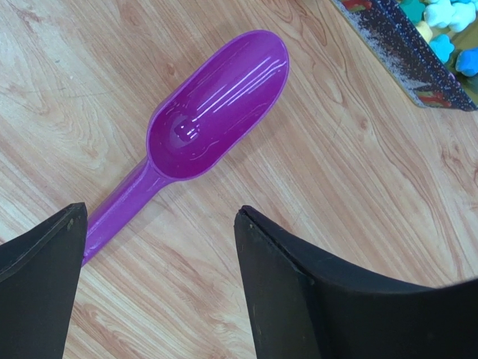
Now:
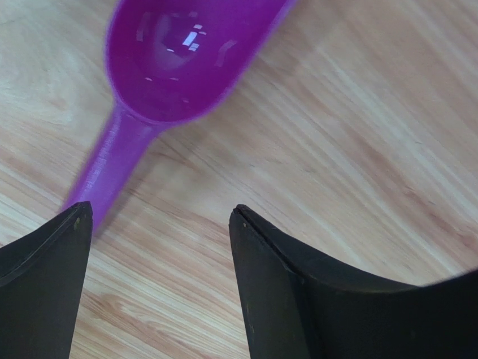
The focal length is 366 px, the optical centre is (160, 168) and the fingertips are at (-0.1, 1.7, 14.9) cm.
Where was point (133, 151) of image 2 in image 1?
[146, 195]
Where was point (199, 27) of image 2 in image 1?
[197, 126]
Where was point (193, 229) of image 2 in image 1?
[163, 257]
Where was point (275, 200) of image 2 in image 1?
[220, 242]
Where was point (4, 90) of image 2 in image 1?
[57, 138]
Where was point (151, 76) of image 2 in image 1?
[167, 148]
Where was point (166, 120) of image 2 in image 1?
[175, 177]
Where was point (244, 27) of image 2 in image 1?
[224, 132]
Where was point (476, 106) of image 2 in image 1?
[338, 199]
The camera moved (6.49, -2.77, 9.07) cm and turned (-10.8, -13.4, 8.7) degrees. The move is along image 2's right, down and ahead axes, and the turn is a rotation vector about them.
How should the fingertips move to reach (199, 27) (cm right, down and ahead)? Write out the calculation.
Match in image 1: (197, 126)
Lens distortion: small
With the camera's turn undone = (197, 126) rotated by (10.8, 13.4, -8.7) degrees = (278, 37)
Disparity in x = 278 − 199 = 79 px
Pixels from centre = 278 − 160 = 118 px
Depth = (focal length × move right − pixels from centre × move ahead) ÷ disparity = (366 × 6.49 − 118 × 9.07) ÷ 79 = (2375.34 − 1070.26) ÷ 79 = 1305.08 ÷ 79 = 16.5 cm
Right of the camera = (x − centre x) × depth ÷ focal length = (199 − 160) × 16.5 ÷ 366 = 1.8 cm
Down from the camera = (y − centre y) × depth ÷ focal length = (27 − 168) × 16.5 ÷ 366 = -6.4 cm
From the fingertips = (right, down, depth) − fingertips = (1.8, -6.4, 16.5) − (-0.1, 1.7, 14.9) = (1.9, -8.1, 1.6) cm
Would closing now pinch that exact spot? no
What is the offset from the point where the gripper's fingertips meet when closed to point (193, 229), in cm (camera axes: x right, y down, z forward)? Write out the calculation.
Match in image 1: (163, 257)
Lens distortion: small
With the camera's turn undone = (163, 257) rotated by (10.8, 13.4, -8.7) degrees = (257, 180)
Disparity in x = 257 − 193 = 64 px
Pixels from centre = 257 − 160 = 97 px
Depth = (focal length × move right − pixels from centre × move ahead) ÷ disparity = (366 × 6.49 − 97 × 9.07) ÷ 64 = (2375.34 − 879.79) ÷ 64 = 1495.55 ÷ 64 = 23.4 cm
Right of the camera = (x − centre x) × depth ÷ focal length = (193 − 160) × 23.4 ÷ 366 = 2.1 cm
Down from the camera = (y − centre y) × depth ÷ focal length = (229 − 168) × 23.4 ÷ 366 = 3.9 cm
From the fingertips = (right, down, depth) − fingertips = (2.1, 3.9, 23.4) − (-0.1, 1.7, 14.9) = (2.2, 2.2, 8.5) cm
Would closing now pinch that exact spot? no
